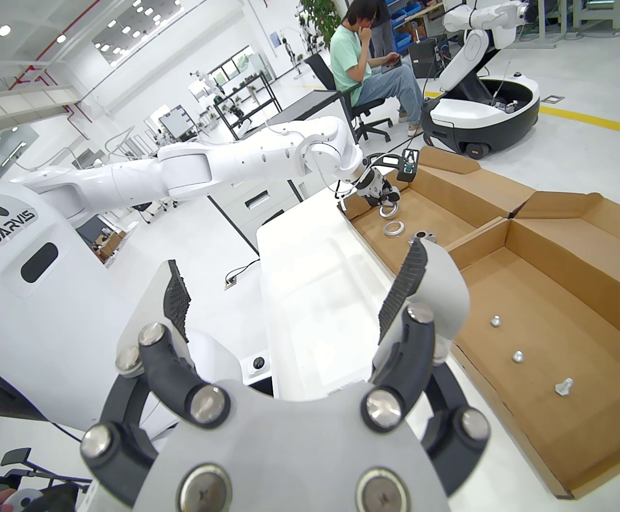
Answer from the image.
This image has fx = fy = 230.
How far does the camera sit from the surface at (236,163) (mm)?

450 mm.

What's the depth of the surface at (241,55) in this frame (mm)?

4816 mm.

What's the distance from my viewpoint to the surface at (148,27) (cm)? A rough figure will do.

432 cm.

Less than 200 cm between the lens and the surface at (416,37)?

No.

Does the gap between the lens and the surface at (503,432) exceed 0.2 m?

Yes.

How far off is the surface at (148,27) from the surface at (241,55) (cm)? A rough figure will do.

184 cm.

